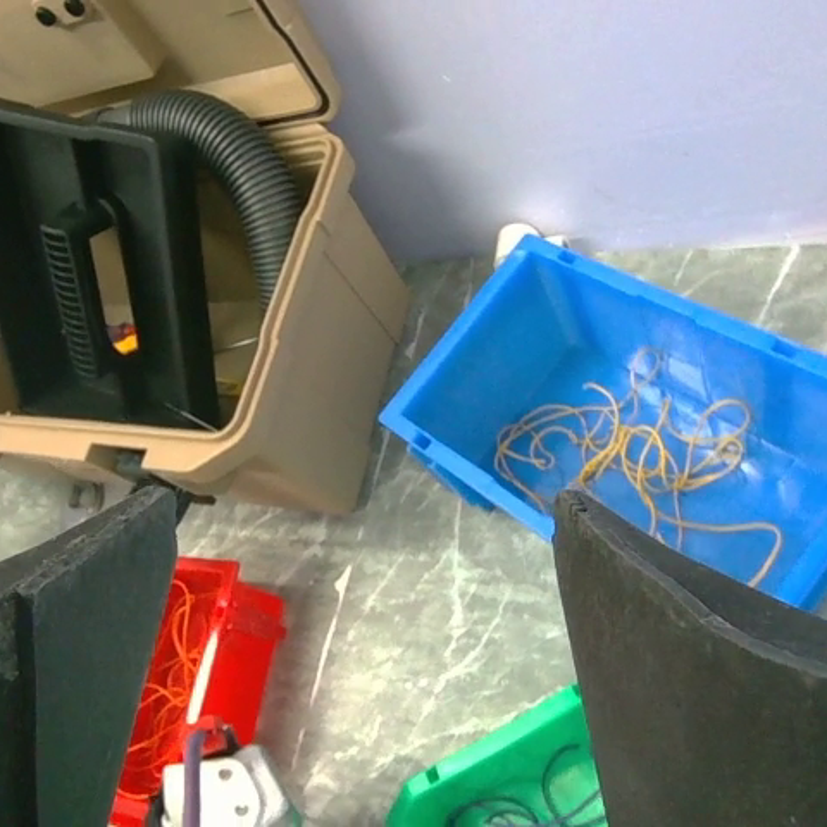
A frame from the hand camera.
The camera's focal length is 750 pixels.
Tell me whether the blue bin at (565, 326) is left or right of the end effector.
right
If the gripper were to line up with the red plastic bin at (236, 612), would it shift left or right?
left
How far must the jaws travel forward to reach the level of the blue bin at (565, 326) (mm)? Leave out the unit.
300
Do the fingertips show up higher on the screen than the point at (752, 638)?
yep
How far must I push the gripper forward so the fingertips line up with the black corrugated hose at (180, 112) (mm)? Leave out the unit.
384
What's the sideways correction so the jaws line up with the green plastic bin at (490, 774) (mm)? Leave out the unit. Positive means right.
60
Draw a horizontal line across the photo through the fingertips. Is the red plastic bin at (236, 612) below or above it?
below
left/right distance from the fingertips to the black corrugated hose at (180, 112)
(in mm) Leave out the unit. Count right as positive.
-134
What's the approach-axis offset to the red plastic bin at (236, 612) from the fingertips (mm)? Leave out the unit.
136
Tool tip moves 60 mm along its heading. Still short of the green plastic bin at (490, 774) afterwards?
nope
